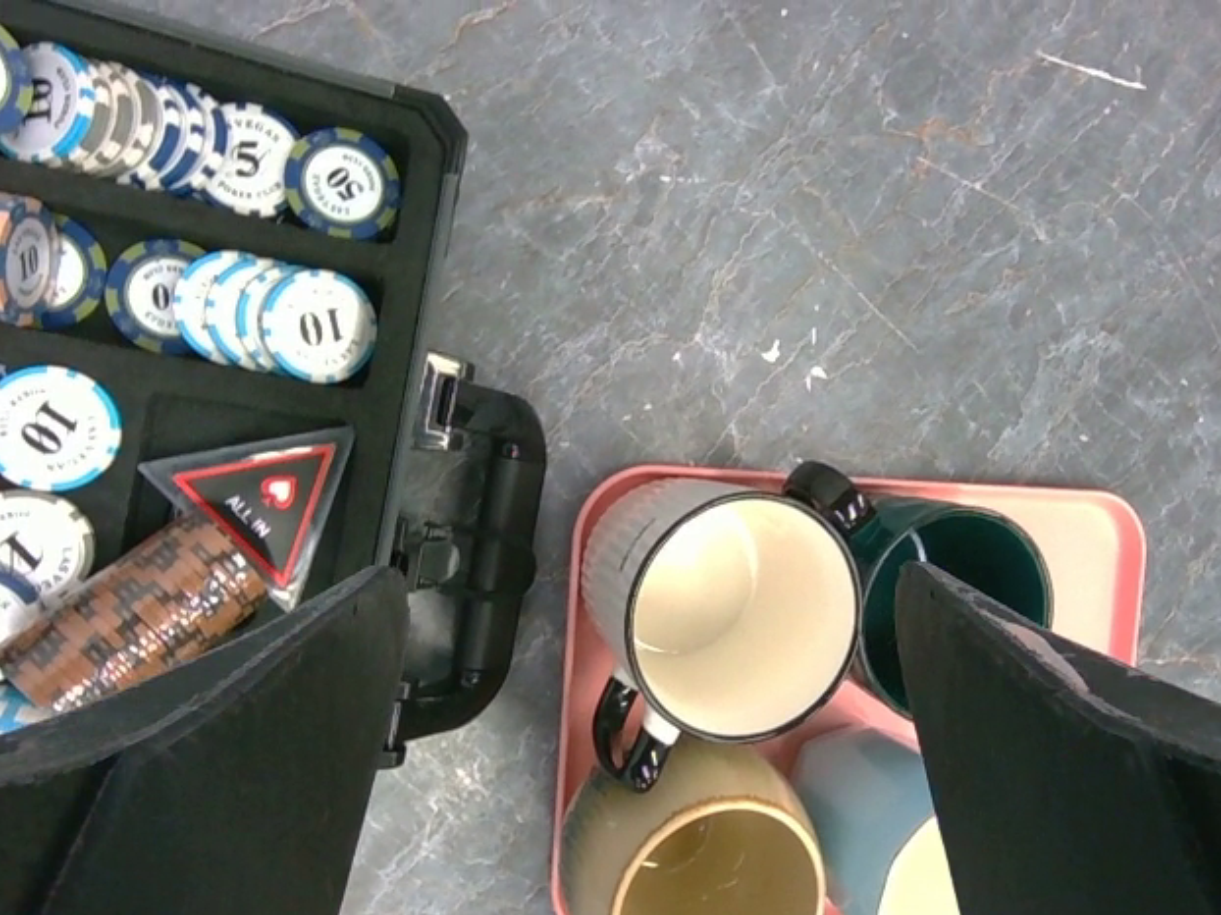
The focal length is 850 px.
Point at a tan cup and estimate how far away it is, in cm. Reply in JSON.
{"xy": [693, 862], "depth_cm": 37.9}
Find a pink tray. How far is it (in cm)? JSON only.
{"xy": [1086, 531], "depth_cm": 44.7}
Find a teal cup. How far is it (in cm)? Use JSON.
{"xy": [902, 531], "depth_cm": 32.4}
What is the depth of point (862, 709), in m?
0.418
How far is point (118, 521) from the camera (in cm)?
28.0
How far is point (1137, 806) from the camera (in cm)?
7.6
